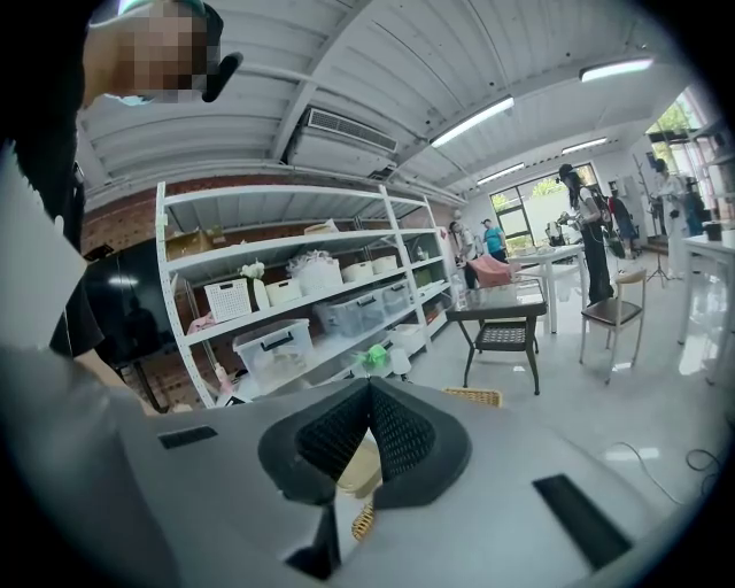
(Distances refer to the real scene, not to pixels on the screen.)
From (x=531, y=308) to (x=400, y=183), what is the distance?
2919mm

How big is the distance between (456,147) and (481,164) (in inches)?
40.32

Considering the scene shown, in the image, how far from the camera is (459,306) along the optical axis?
110.9cm

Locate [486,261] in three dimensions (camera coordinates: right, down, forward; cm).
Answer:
(202.2, -56.6, 263.8)

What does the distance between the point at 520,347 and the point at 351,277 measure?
1.41m

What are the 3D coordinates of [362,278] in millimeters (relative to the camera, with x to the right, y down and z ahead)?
(-60, -142, 1569)

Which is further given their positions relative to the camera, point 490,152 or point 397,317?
point 490,152

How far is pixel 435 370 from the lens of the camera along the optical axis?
1521 mm

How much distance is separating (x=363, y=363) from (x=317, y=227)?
1.11m

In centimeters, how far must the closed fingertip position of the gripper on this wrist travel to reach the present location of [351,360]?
135.3

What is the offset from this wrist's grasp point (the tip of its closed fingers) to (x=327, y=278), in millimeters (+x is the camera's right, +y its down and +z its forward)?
(-300, -169, 1167)

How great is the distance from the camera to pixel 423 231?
220.5 centimetres

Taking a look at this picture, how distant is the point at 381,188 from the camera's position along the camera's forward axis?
70.07 inches

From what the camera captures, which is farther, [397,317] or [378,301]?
[397,317]

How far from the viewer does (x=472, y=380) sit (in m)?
1.20

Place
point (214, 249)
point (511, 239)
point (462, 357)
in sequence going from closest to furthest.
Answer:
point (214, 249) → point (462, 357) → point (511, 239)

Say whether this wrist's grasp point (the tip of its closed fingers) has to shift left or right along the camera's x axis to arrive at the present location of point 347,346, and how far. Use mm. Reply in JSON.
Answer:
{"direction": "left", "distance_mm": 157}

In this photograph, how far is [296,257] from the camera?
1294mm

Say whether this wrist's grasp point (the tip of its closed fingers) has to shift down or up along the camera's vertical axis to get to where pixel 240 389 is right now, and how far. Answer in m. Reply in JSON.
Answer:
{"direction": "down", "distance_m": 0.557}

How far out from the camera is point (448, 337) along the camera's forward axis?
208.4 centimetres

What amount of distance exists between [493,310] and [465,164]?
12.839 feet

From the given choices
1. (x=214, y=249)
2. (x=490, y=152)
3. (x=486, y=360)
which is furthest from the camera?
(x=490, y=152)

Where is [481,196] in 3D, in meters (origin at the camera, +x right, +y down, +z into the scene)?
(3.441, -2.968, 4.352)

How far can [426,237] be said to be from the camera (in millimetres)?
2594

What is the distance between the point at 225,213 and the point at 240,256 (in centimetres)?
50.2

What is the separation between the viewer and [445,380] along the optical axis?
4.358ft
